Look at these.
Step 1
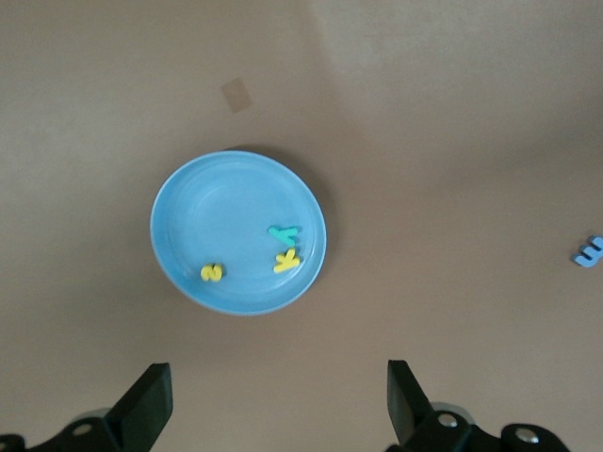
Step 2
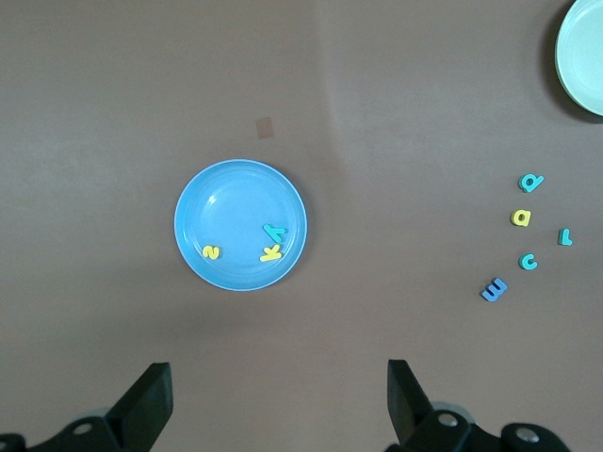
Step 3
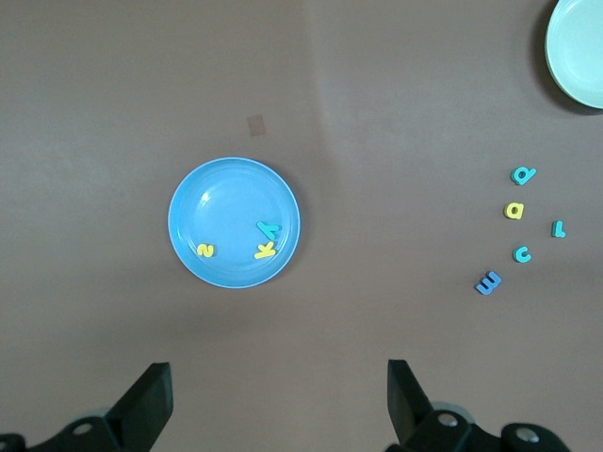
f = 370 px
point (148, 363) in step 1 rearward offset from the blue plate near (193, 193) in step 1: 103 millimetres
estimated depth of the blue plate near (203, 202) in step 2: 559 millimetres
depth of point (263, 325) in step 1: 482 millimetres
